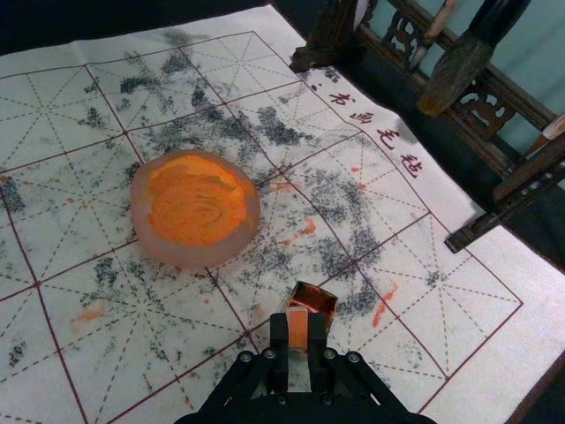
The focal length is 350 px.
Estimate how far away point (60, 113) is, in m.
0.299
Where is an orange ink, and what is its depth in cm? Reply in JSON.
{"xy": [199, 208], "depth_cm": 25.8}
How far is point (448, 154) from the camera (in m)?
0.355
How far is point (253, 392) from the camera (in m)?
0.115
